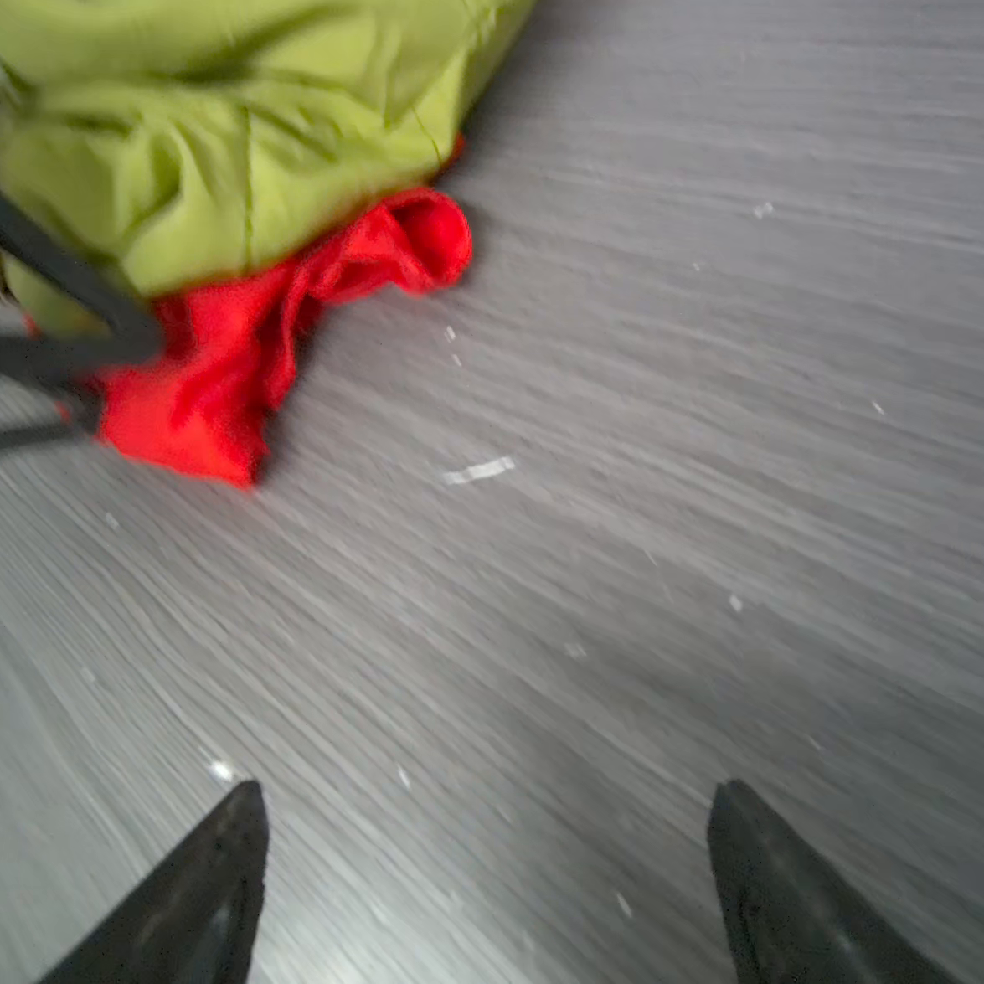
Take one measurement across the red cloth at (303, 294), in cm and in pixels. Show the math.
Physical span ≈ 13.9 cm
Edges: (137, 458), (408, 191)
Span in the image = √((408 - 137)² + (458 - 191)²) = 380 px
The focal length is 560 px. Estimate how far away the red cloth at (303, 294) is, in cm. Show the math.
Distance from the camera = focal length × physical span / span in the image = 560 × 13.9 / 380 = 20.5 cm
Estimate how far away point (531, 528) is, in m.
0.17
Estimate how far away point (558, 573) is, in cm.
16.0
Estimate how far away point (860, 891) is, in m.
0.11
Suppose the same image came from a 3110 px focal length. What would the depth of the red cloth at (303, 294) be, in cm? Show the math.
Distance from the camera = focal length × physical span / span in the image = 3110 × 13.9 / 380 = 113.8 cm
